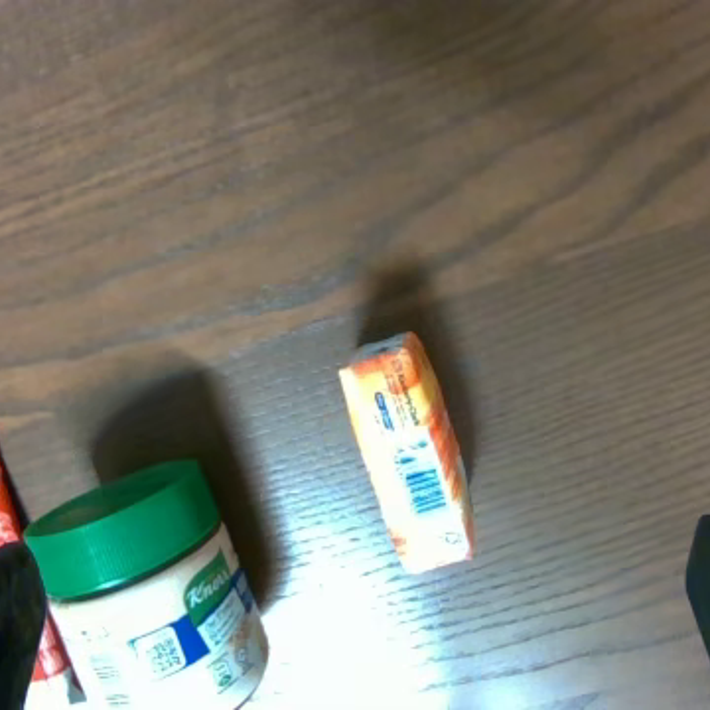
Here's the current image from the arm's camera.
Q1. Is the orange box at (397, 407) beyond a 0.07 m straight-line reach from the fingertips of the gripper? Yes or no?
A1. Yes

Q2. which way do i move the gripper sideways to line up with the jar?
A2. left

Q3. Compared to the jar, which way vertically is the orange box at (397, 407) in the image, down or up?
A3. up

